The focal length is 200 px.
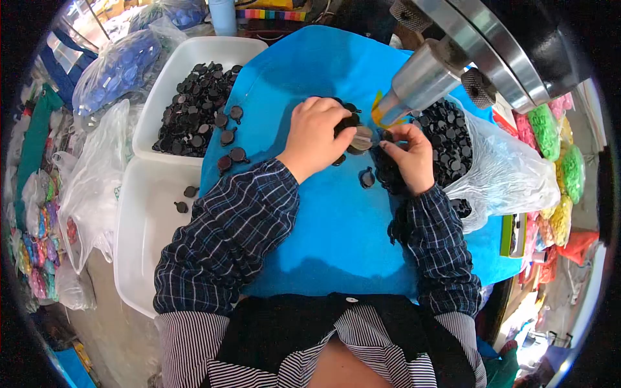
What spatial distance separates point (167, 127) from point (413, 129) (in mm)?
490

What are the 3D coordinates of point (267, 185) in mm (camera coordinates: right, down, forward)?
(-51, -14, 240)

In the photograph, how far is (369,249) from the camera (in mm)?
312

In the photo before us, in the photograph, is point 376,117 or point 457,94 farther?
point 457,94

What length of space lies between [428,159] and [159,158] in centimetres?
51.3

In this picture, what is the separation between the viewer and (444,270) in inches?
10.04

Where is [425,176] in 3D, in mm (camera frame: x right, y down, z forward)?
(179, -30, 267)

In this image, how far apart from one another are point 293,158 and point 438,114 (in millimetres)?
360

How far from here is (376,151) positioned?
341mm

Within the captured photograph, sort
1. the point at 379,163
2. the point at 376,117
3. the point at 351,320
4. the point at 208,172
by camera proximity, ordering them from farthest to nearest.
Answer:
the point at 379,163
the point at 208,172
the point at 376,117
the point at 351,320

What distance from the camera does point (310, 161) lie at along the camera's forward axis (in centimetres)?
25.9

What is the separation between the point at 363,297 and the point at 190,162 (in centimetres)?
40.7

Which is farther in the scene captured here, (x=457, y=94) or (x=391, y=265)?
(x=457, y=94)

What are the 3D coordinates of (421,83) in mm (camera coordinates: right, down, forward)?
(104, -105, 141)

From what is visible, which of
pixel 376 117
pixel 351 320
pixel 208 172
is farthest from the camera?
pixel 208 172

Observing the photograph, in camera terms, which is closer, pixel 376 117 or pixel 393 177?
pixel 376 117

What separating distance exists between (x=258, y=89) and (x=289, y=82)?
57 mm

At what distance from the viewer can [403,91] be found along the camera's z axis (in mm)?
159

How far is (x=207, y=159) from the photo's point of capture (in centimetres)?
30.4

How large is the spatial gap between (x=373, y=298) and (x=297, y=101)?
0.359 m

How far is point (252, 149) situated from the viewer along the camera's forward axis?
1.031 feet

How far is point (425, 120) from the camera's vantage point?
1.191ft

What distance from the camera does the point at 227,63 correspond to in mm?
410
